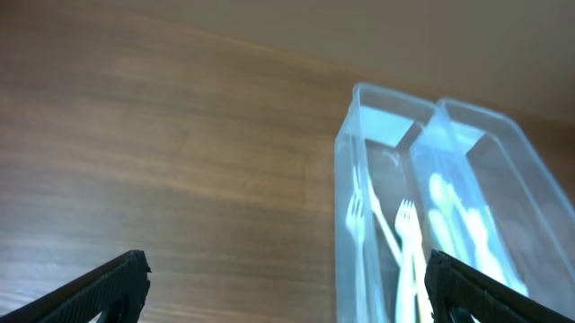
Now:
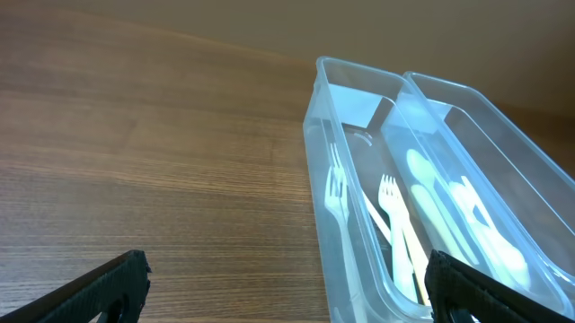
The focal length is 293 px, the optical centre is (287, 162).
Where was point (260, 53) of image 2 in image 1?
[302, 58]
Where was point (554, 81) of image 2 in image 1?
out of view
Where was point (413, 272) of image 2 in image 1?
[416, 294]
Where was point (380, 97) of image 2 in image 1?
[411, 122]
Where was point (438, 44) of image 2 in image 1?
[484, 58]
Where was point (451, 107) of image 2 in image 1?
[483, 134]
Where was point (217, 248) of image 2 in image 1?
[251, 256]
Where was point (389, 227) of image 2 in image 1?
[400, 251]
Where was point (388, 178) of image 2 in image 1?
[408, 202]
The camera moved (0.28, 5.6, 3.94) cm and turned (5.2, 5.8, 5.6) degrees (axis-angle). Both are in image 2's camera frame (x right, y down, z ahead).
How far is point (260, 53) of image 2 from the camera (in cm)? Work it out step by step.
In image 1: (302, 58)
Lens distortion: small
With the camera's turn undone = (302, 58) rotated by (-5.2, -5.8, -5.6) degrees = (264, 87)
Shift in y = 87 − 53 = 34 px
Pixels from centre = 87 − 162 = -75 px
Depth = (focal length × move down − pixels from centre × move ahead) / shift = (293 × 5.6 − (-75) × 3.94) / 34 = (1640.8 − (-295.5)) / 34 = 1936.3 / 34 = 56.9 cm
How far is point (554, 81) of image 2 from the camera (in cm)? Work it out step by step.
In image 1: out of view, so can't triangulate
Depth ≈ 71.3 cm
